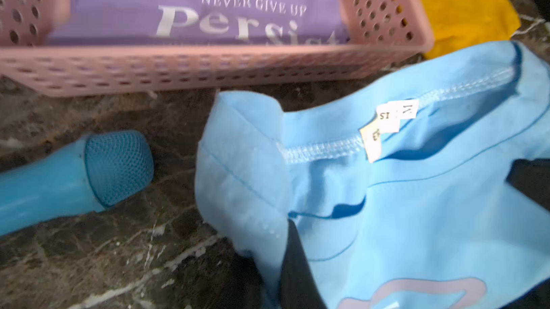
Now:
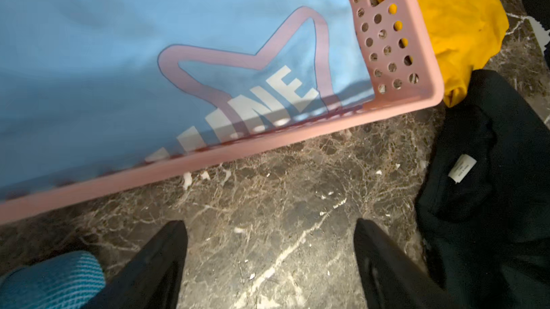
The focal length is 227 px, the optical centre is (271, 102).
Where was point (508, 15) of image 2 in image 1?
[521, 17]
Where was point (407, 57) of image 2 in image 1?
[403, 19]
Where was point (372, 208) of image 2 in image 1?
hidden
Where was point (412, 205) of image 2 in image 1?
hidden
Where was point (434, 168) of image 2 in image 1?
hidden
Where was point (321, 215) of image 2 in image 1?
hidden
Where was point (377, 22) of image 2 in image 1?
out of view
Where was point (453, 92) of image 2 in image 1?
hidden
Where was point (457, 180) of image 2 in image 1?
hidden
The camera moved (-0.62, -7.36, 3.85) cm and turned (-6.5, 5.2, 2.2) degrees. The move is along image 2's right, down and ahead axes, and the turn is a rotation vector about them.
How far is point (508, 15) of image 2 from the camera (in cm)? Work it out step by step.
In image 1: (521, 17)
Lens distortion: small, but non-square pixels can throw off triangulation
Depth by eye: about 43.7 cm
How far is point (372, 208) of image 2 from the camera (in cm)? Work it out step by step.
In image 1: hidden, so can't triangulate
Depth by eye: about 23.2 cm
